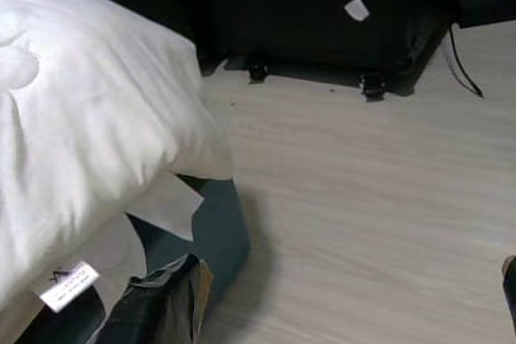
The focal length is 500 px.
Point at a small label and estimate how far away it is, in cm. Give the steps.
Location: (59, 288)
Edge pixels: (55, 269), (76, 295)
Span in pixels = sqrt((76 - 55)^2 + (295 - 269)^2) = 33 px
Physical span: about 2.3 cm
Distance from the camera = focal length * physical span / span in pixels = 500 * 2.3 / 33 = 34.8 cm
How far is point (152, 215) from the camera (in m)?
0.430
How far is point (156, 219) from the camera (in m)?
0.437
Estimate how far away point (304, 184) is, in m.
0.903
